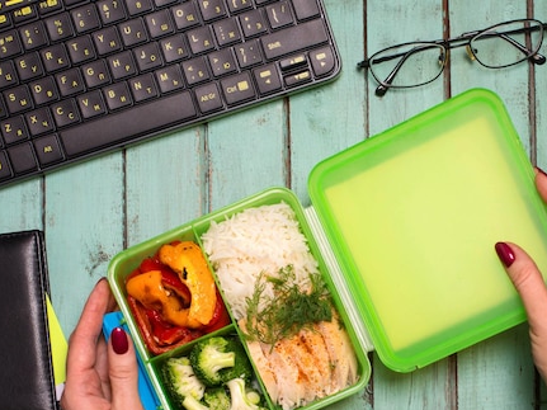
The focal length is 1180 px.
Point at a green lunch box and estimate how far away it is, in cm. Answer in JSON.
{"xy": [397, 245], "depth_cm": 77.8}
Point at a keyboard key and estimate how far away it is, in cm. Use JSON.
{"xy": [128, 125], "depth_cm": 79.0}
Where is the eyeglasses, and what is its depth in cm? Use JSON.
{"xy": [437, 53], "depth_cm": 80.7}
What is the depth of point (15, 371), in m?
0.797
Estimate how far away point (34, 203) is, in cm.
81.5
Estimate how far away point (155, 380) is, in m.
0.769
